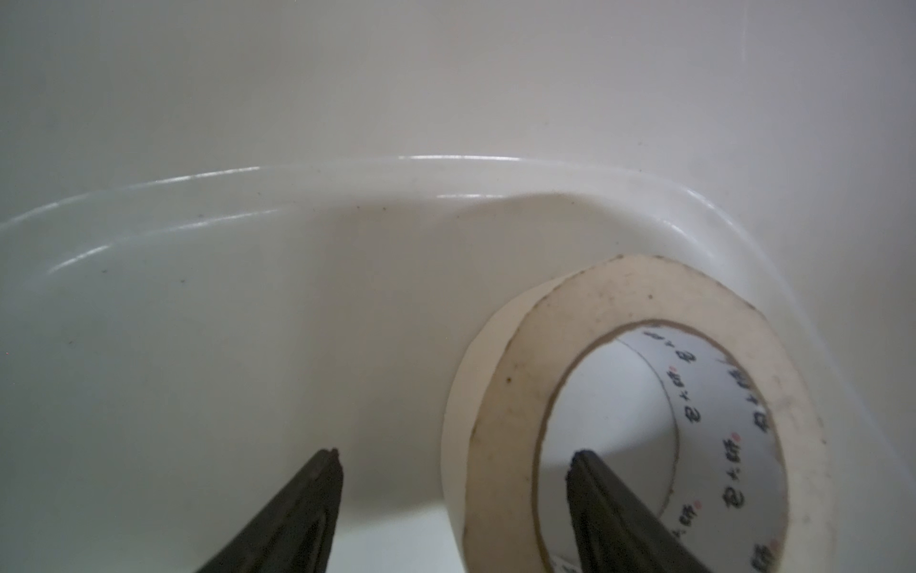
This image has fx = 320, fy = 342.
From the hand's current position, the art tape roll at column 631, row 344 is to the right.
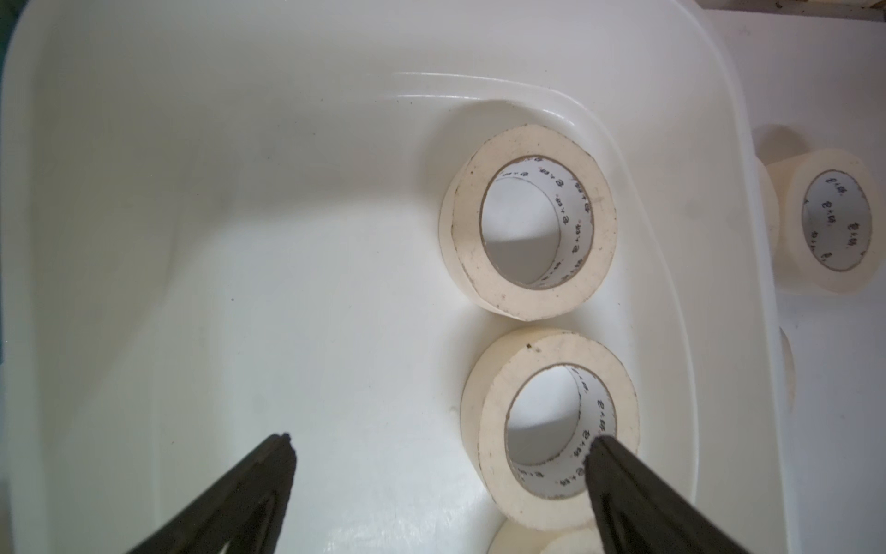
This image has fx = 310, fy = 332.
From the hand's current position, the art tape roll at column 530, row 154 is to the right.
